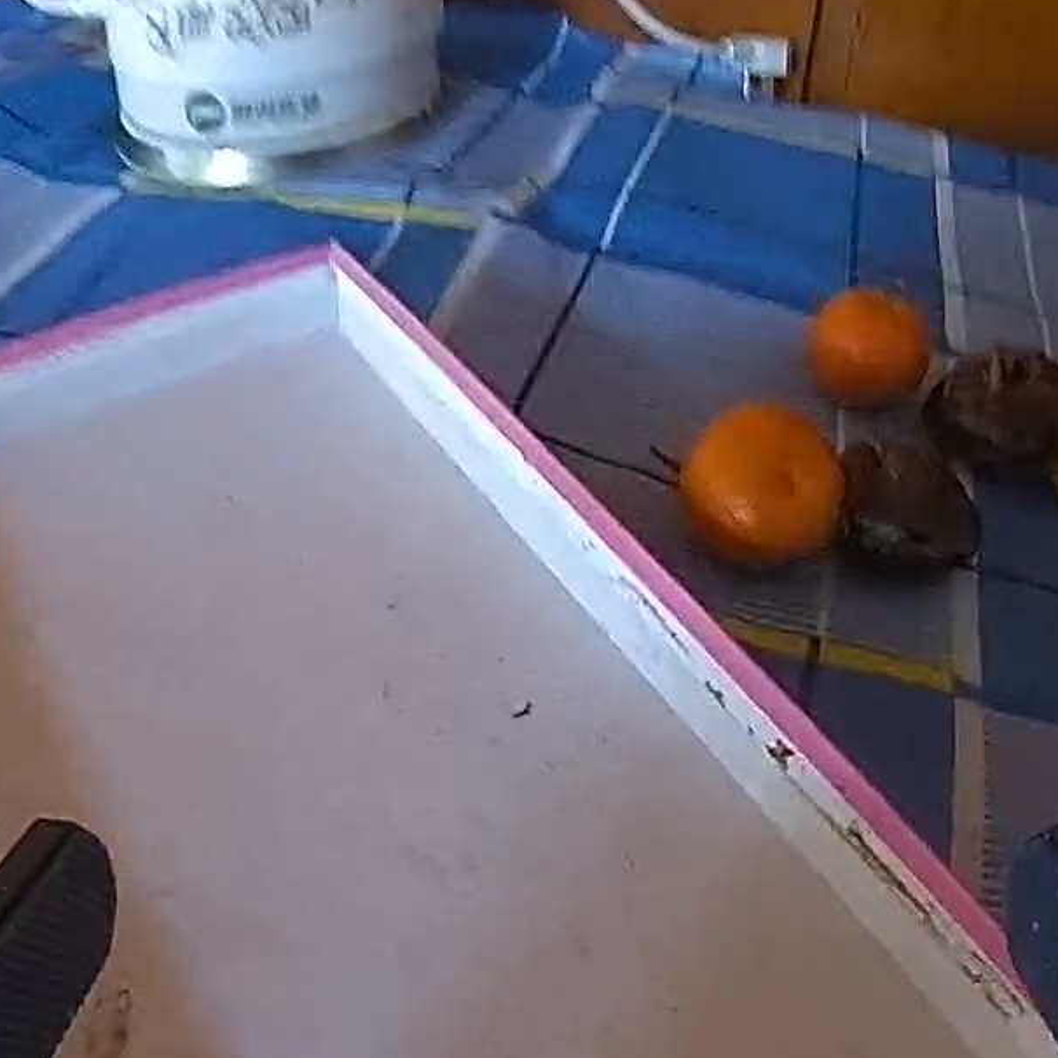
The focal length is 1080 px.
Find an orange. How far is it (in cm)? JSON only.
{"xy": [763, 487], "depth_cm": 25.9}
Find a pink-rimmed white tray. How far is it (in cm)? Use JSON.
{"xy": [542, 1048], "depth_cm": 18.1}
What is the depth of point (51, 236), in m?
0.385
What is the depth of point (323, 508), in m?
0.278
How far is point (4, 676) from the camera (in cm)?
23.1
